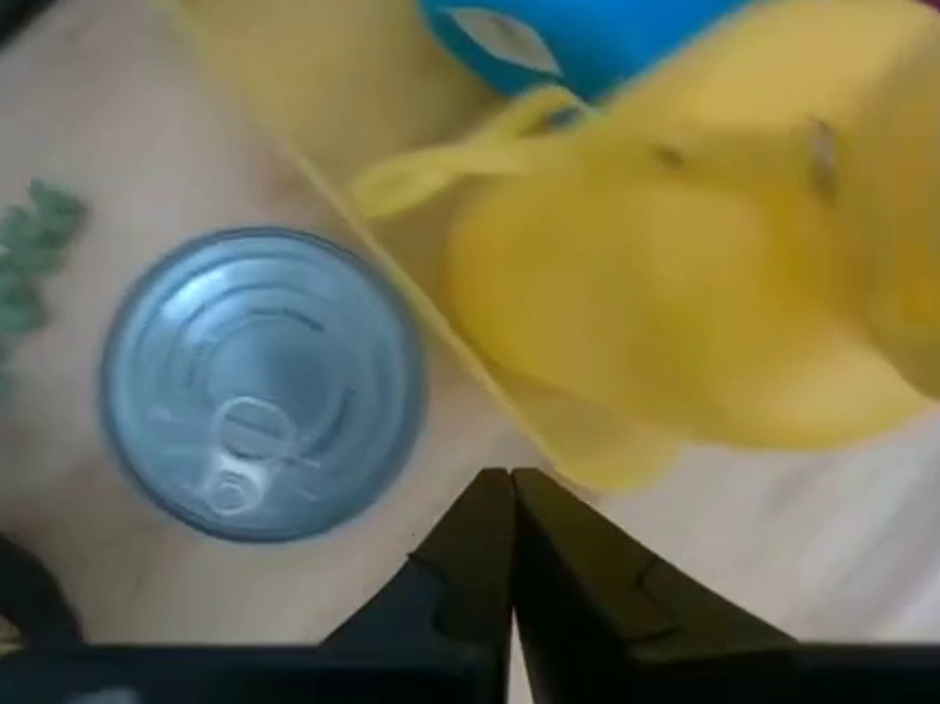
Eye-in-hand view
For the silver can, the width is 0.084m.
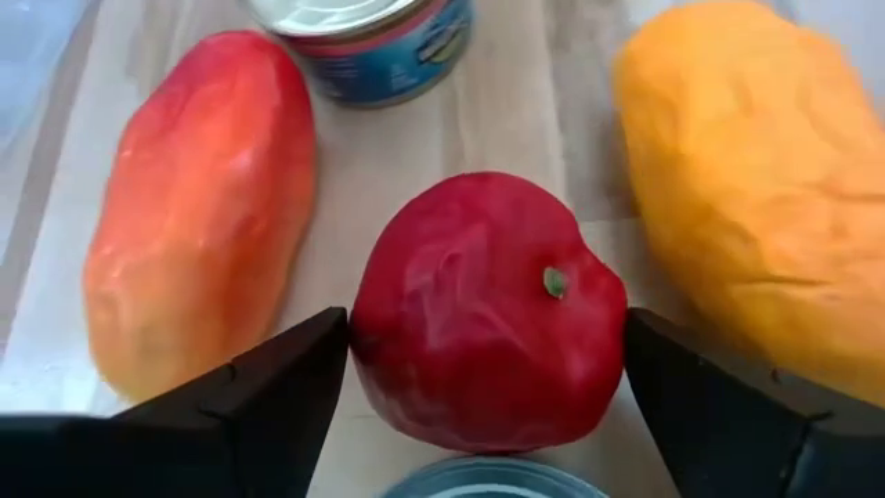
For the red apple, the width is 0.058m.
